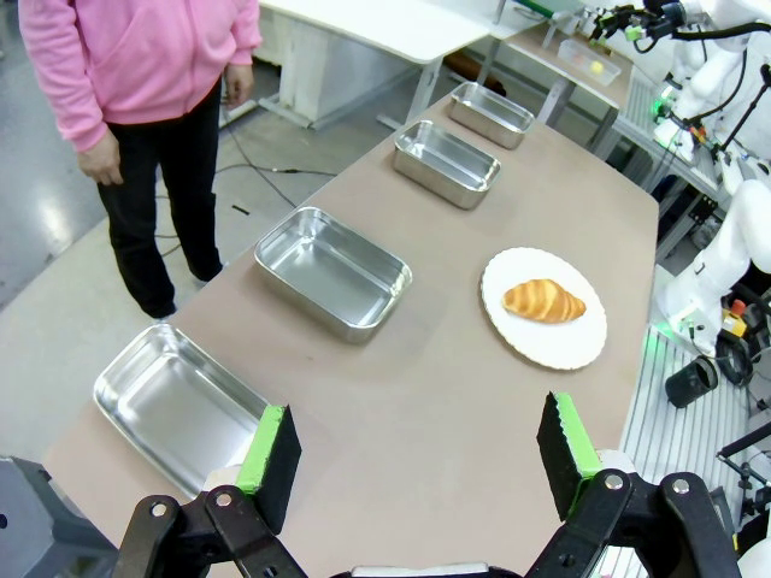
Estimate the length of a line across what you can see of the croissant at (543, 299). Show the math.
Actual size ≈ 6.4 cm
Opposite edges: (543, 279), (543, 322)
Size in the image = 322 - 279 = 43 px
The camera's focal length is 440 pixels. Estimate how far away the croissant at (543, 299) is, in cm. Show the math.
Distance = focal length × actual size / size in the image = 440 × 6.4 / 43 = 65.5 cm
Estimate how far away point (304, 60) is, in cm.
192.1
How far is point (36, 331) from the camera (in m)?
1.255
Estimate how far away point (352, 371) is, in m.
0.525
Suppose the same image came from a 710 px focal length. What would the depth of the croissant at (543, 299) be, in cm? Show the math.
Distance = focal length × actual size / size in the image = 710 × 6.4 / 43 = 105.7 cm
